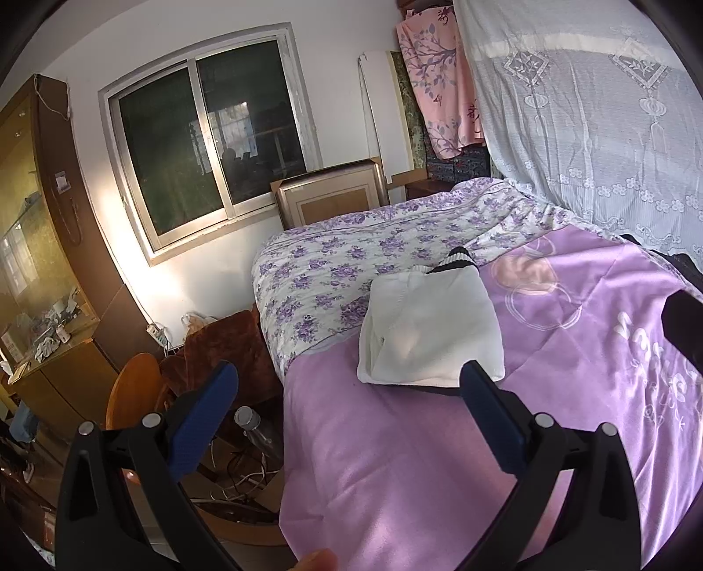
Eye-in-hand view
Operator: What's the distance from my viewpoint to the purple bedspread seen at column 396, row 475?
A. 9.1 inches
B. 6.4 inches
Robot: A.
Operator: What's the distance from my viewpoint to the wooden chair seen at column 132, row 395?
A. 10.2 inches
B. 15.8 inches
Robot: B.
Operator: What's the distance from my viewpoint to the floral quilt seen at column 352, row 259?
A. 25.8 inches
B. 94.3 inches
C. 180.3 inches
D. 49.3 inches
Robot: A.
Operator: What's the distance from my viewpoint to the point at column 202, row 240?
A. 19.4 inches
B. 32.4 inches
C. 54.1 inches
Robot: C.
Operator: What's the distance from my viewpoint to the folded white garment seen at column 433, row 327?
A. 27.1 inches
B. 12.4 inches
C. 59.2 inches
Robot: B.
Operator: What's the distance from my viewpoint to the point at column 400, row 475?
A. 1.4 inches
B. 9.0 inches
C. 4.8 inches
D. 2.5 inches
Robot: B.
